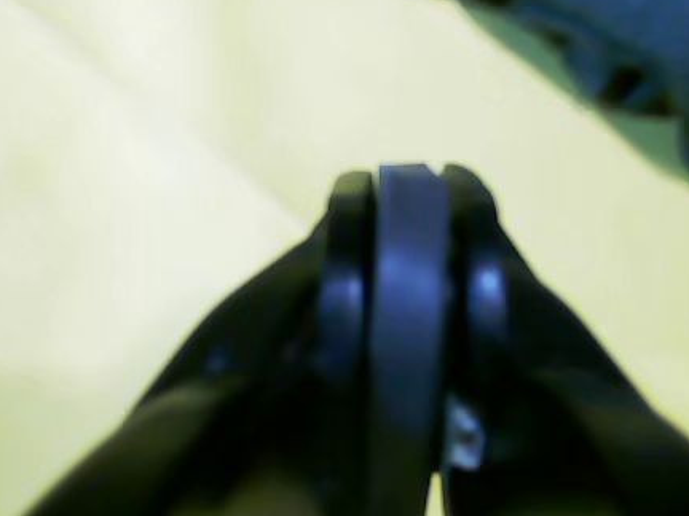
- quick check: the spot at pixel x=152, y=464 or the spot at pixel x=59, y=336 closer to cam? Reply in plain English.
- The closer one is the spot at pixel x=152, y=464.
- Does the spot at pixel x=348, y=411 or the spot at pixel x=646, y=26 sit farther from the camera? Reply in plain English.
- That would be the spot at pixel x=646, y=26.
- Taking 13 cm as the threshold, is the spot at pixel x=275, y=147 beyond it from the camera?
- yes
- how far away is the spot at pixel x=195, y=497 from the spot at pixel x=59, y=336
Reply in plain English.
- About 16.2 cm.
- So which is further, the spot at pixel x=592, y=7 or the spot at pixel x=195, y=497? Reply in plain English.
- The spot at pixel x=592, y=7, I'd say.
- If you measured straight from the spot at pixel x=152, y=464 to the spot at pixel x=275, y=147 with a ruler, what would you get? Reply in plain English.
- Estimated: 17.9 cm.
- In the actual world, the spot at pixel x=646, y=26 is how far from the spot at pixel x=348, y=411? Reply in plain English.
- Around 19.4 cm.
